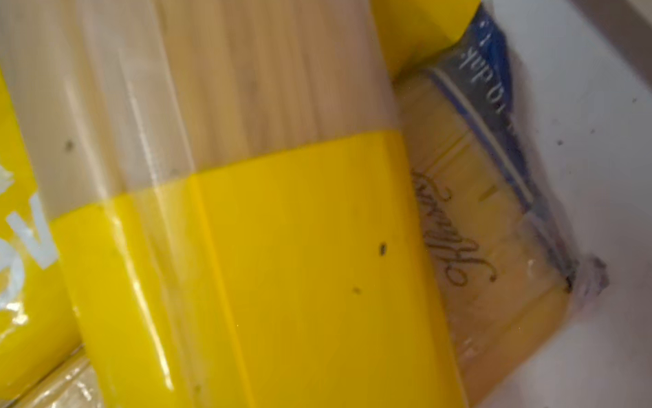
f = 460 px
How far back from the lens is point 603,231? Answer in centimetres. 15.7
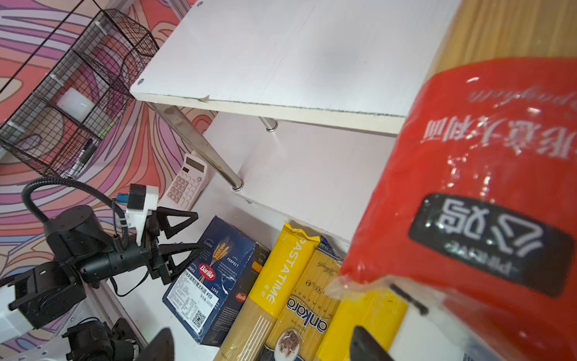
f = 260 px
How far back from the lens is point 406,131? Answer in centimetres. 13.8
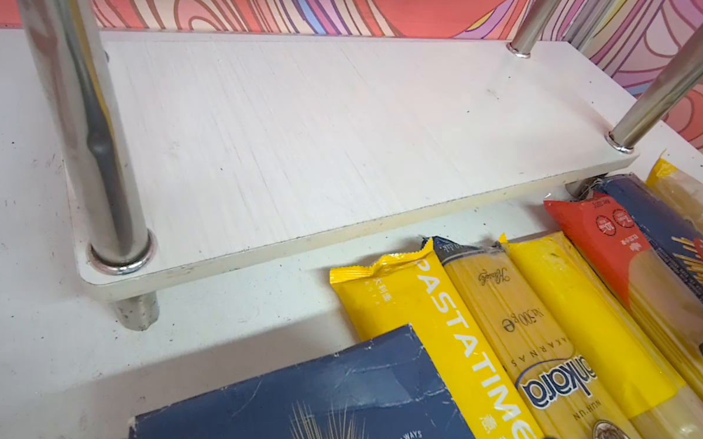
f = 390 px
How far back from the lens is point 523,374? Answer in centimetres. 26.6
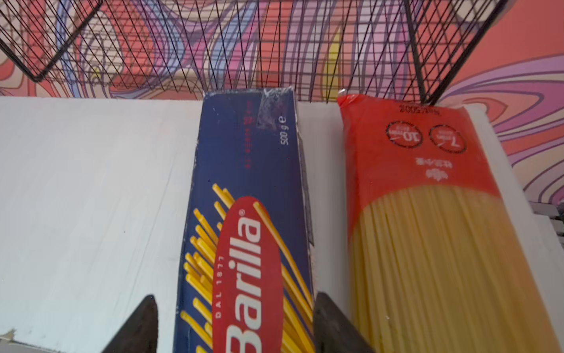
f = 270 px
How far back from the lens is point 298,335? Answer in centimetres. 12.1
